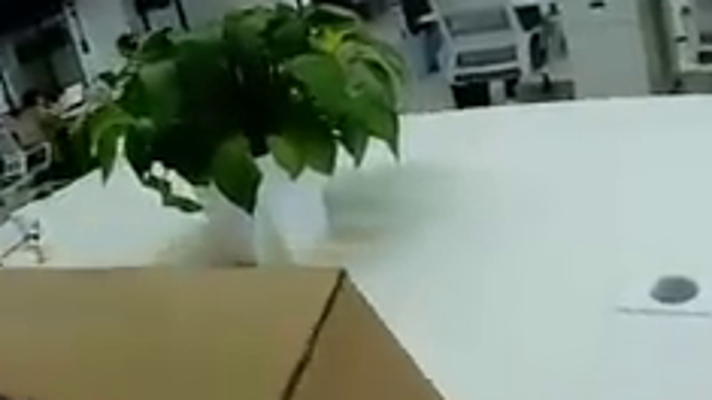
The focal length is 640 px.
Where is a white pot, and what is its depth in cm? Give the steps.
Location: (283, 228)
Edge pixels: (204, 210), (325, 210)
Apparent size = 325 - 204 = 121 px
Actual size ~ 14.4 cm
Distance from the camera = focal length * actual size / apparent size = 640 * 14.4 / 121 = 76.2 cm
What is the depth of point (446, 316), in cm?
53.7
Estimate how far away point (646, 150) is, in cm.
76.3
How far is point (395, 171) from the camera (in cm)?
91.3
